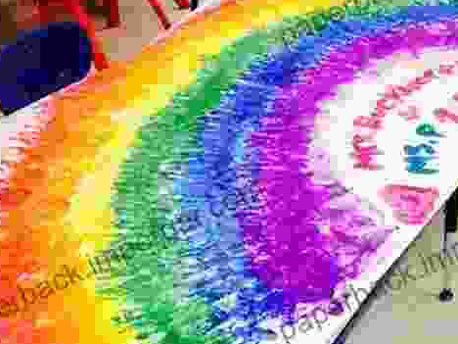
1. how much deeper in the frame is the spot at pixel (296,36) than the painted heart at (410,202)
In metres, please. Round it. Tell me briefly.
About 0.5 meters further away.
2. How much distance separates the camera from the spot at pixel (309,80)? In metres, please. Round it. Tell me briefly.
Around 2.6 meters.
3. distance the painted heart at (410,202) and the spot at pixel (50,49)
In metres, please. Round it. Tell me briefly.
About 1.0 meters apart.
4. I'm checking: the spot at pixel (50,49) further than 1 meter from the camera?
yes
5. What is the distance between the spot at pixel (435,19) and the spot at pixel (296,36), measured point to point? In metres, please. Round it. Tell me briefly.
Looks like 0.3 meters.
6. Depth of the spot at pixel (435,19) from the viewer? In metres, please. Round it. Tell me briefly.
It's 2.8 meters away.
